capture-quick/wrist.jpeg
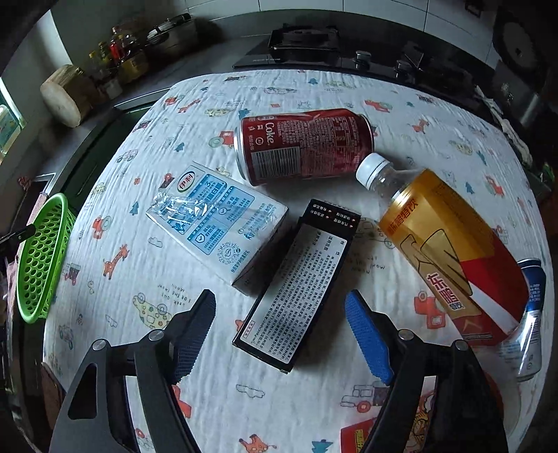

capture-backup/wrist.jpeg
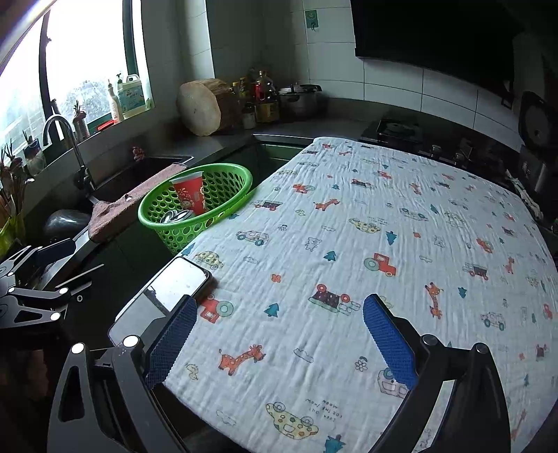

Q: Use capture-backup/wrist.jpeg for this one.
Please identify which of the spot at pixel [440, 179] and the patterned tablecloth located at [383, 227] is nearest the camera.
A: The nearer one is the patterned tablecloth located at [383, 227].
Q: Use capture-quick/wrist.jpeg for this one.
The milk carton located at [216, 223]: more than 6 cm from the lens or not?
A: yep
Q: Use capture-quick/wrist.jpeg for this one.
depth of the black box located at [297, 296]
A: That's 13.9 cm.
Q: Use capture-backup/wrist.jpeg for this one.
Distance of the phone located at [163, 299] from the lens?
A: It's about 23.4 cm away.
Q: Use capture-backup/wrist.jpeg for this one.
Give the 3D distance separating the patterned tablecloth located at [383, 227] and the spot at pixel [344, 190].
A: Best guess: 12.4 cm.
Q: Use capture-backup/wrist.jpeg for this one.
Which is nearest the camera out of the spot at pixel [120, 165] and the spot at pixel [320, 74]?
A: Looks like the spot at pixel [120, 165].
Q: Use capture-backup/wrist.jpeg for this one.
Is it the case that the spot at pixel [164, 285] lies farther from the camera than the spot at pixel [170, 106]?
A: nope
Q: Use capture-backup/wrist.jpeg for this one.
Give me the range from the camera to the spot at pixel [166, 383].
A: I'd estimate 16.2 cm.
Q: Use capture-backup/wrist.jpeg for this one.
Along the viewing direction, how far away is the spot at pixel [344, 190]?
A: That's 40.4 cm.
